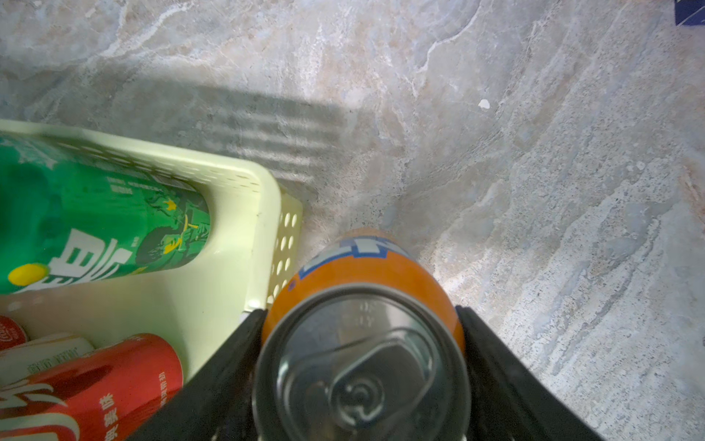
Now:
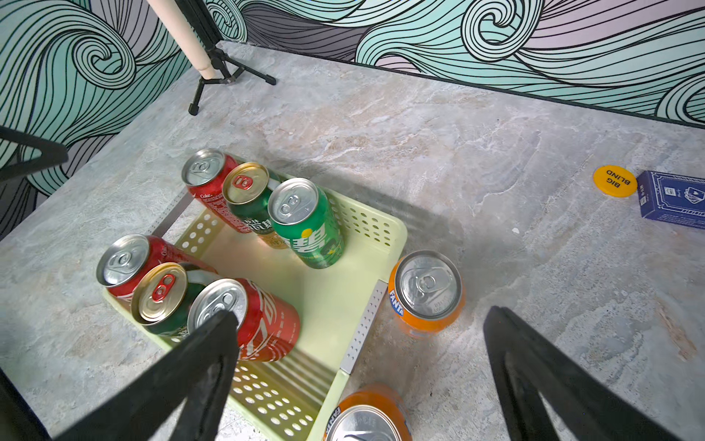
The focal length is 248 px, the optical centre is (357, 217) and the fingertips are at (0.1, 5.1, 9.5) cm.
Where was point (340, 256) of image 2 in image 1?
[208, 236]
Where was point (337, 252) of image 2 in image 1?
[191, 238]
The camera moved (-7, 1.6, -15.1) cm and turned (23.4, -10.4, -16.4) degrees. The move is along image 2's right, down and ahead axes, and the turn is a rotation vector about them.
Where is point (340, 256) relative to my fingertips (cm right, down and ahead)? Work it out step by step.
Match in image 1: (208, 236)
Lens distortion: small
With the camera's turn undone = (208, 236) rotated by (-23.4, 10.4, 16.4) degrees = (241, 300)
Shift in x = 241 - 340 = -99 px
Pixels from centre = 241 - 357 = -116 px
Depth = (focal length * move right - pixels from centre * move ahead) / shift = (248 * (-7) - (-116) * (-15.1)) / (-99) = (-1736 - 1751.6) / (-99) = -3487.6 / (-99) = 35.2 cm
Right of the camera: about -2.3 cm
Down from the camera: about 5.2 cm
Offset = (right, down, depth) - fingertips = (-2.3, 5.2, 35.2) - (0.1, 5.1, 9.5) = (-2.4, 0.1, 25.7) cm
Would the fingertips close on that exact spot? no
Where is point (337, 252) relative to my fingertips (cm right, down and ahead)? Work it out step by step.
Match in image 1: (191, 238)
Lens distortion: small
With the camera's turn undone = (191, 238) rotated by (-23.4, 10.4, 16.4) degrees = (226, 297)
Shift in x = 226 - 337 = -111 px
Pixels from centre = 226 - 357 = -131 px
Depth = (focal length * move right - pixels from centre * move ahead) / shift = (248 * (-7) - (-131) * (-15.1)) / (-111) = (-1736 - 1978.1) / (-111) = -3714.1 / (-111) = 33.5 cm
Right of the camera: about -2.7 cm
Down from the camera: about 4.4 cm
Offset = (right, down, depth) - fingertips = (-2.7, 4.4, 33.5) - (0.1, 5.1, 9.5) = (-2.8, -0.7, 24.0) cm
Would the fingertips close on that exact spot? no
